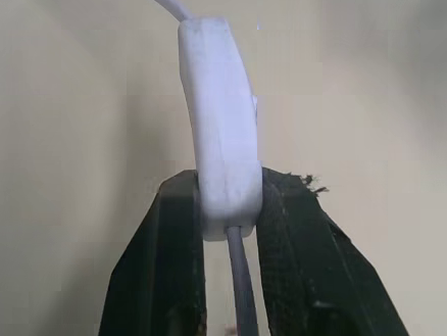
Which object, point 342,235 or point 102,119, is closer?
point 342,235

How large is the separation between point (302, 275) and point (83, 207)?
0.087 m

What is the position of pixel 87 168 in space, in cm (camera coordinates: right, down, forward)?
(-4.7, 0.0, 13.7)

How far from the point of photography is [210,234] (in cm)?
8.7

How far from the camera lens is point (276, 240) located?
74mm

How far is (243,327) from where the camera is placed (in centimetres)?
7.9

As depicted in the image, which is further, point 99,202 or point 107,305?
point 99,202

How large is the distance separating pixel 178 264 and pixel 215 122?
3.3 cm

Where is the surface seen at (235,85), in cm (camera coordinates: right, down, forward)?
(0.3, -1.9, 9.0)

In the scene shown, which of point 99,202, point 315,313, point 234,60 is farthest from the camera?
point 99,202

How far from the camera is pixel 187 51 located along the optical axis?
9.4 cm

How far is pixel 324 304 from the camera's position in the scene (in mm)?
61

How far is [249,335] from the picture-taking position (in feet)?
0.254

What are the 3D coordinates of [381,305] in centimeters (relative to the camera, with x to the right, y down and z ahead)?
(2.4, 2.1, 6.5)

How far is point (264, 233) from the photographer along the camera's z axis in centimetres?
8.2

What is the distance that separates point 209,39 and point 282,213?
4.6 cm

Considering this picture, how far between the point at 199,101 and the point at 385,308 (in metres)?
0.052

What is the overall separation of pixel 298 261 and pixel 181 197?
2.4 cm

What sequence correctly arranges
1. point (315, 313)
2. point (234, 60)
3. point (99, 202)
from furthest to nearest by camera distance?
point (99, 202) > point (234, 60) > point (315, 313)

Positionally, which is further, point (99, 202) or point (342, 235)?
point (99, 202)

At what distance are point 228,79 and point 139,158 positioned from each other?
0.214ft

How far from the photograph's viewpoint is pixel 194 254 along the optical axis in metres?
0.067

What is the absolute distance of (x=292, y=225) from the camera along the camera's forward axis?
7.1 cm
